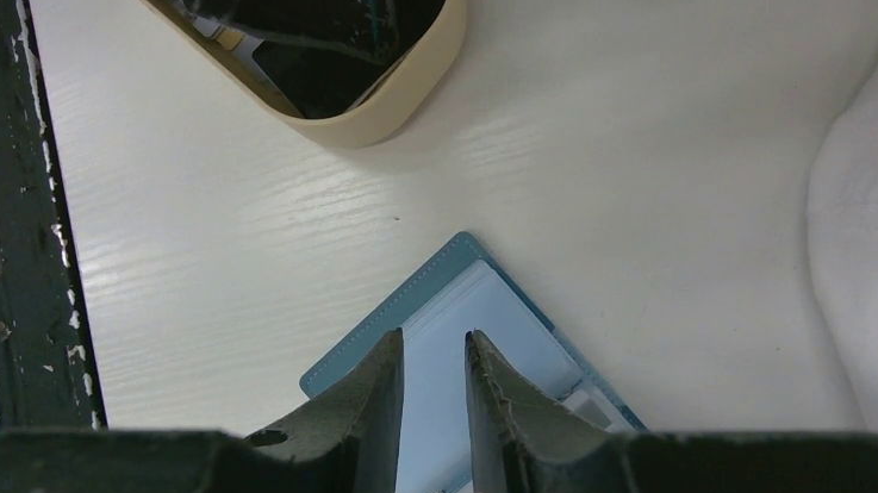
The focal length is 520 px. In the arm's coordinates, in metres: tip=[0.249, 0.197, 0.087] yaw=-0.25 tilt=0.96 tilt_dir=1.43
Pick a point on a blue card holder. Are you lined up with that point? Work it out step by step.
Blue card holder: pixel (460, 297)
Where the gripper would land if lowered straight down: (463, 330)
Offset right in the picture ≈ -0.001 m
Offset up in the picture ≈ 0.014 m
Picture right, in the arm's axes = (cos(yaw), sin(yaw)) = (cos(-0.25), sin(-0.25)) = (0.969, -0.247)
Picture up, in the arm's axes = (-sin(yaw), cos(yaw)) = (0.247, 0.969)
Move = offset right × picture right + offset up × picture up = -0.001 × (0.969, -0.247) + 0.014 × (0.247, 0.969) = (0.002, 0.014) m
Target = tip + move = (0.249, 0.197) + (0.002, 0.014) = (0.251, 0.211) m
Length of the move = √(0.002² + 0.014²) = 0.014 m
Lined up (within 0.02 m)? 0.014 < 0.02, so yes
